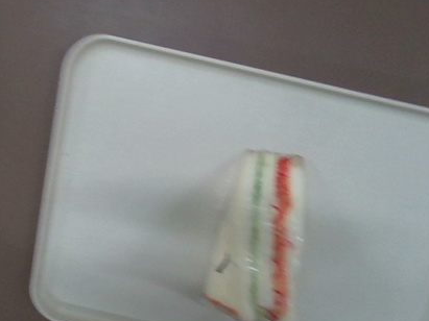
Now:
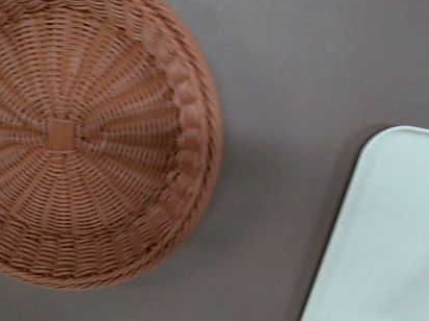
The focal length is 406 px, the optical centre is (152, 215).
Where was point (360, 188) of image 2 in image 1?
[77, 112]
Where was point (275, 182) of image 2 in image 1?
out of view
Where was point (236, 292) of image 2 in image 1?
out of view
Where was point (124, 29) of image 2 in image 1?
out of view
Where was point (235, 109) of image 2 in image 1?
out of view
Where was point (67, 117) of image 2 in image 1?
out of view
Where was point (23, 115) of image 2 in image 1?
out of view
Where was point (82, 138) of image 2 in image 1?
out of view
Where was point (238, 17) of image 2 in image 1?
out of view
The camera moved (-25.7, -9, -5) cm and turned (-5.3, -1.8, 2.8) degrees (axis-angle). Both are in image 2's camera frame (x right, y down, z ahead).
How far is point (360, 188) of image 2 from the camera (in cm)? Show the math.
Same point in image 1: (77, 112)
Lens distortion: small
Without the rotation = (77, 112) rotated by (5.3, 1.8, -2.8) degrees = (82, 75)
Parallax in x = 82 - 360 = -278 px
Pixels from centre = 82 - 152 = -70 px
Depth = (focal length * move right - pixels from centre * move ahead) / parallax = (406 * (-25.7) - (-70) * (-5)) / (-278) = (-10434.2 - 350) / (-278) = -10784.2 / (-278) = 38.8 cm
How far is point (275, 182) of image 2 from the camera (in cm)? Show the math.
Same point in image 1: out of view, so can't triangulate
Estimated depth ≈ 39.4 cm
